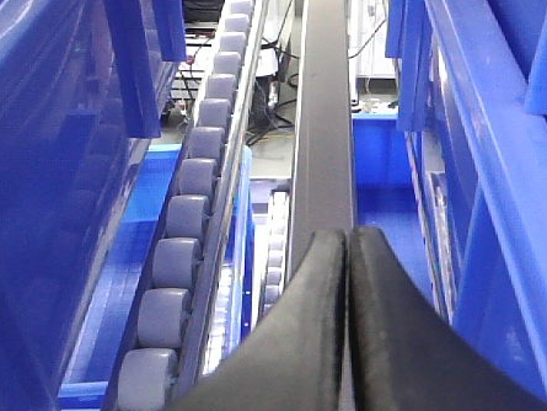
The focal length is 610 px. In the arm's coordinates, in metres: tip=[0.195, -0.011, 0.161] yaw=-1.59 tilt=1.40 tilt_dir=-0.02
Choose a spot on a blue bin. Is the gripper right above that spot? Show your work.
Blue bin: at (57, 177)
Where the gripper would land: (345, 273)
Offset right in the image ~ -0.123 m
Offset up in the image ~ 0.132 m
Image right, in the arm's axes = (cos(yaw), sin(yaw)) = (cos(-1.59), sin(-1.59)) = (-0.019, -1.000)
Image up, in the arm's axes = (-sin(yaw), cos(yaw)) = (1.000, -0.019)
Move = offset right * image right + offset up * image up = -0.123 * (-0.019, -1.000) + 0.132 * (1.000, -0.019) = (0.134, 0.120) m
Target = tip + move = (0.195, -0.011) + (0.134, 0.120) = (0.329, 0.109) m
Distance to move = sqrt(0.134**2 + 0.120**2) = 0.180 m
Lined up (within 0.02 m)? 0.180 >= 0.02, so no
